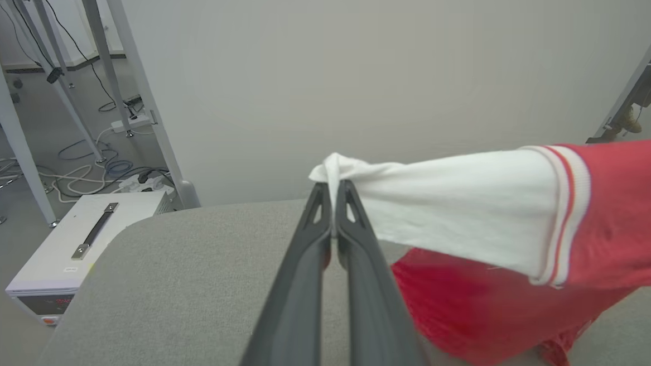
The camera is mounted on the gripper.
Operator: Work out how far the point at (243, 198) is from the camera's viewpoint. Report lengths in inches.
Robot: 32.2 in
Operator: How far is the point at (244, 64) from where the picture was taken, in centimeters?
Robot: 56.9 cm
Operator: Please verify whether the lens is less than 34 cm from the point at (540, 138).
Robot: no
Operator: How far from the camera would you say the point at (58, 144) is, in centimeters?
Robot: 134.0 cm
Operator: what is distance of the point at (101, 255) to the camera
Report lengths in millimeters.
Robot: 462 mm
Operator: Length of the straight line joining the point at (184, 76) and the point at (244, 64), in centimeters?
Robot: 13.6 cm
